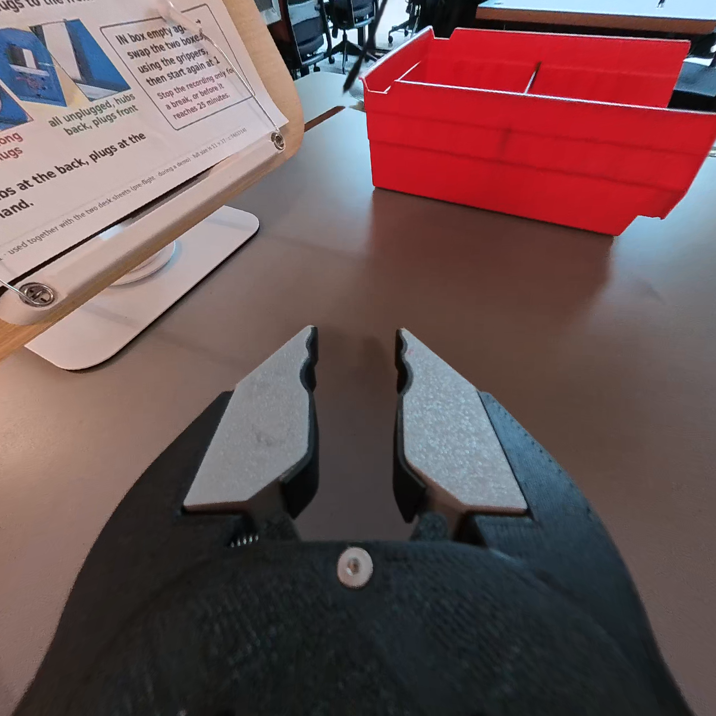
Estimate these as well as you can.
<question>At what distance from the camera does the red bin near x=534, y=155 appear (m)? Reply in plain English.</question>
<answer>Maybe 0.270 m.</answer>
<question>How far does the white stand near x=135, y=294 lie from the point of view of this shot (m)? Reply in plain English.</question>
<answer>0.268 m, roughly.</answer>
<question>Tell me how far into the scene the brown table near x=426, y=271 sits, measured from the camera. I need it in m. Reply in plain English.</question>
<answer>Roughly 0.281 m from the viewpoint.</answer>
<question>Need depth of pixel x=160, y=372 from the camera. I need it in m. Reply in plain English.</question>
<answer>0.226 m.</answer>
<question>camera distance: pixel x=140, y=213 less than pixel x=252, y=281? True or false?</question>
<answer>True</answer>
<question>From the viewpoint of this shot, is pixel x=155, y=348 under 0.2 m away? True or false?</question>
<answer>False</answer>
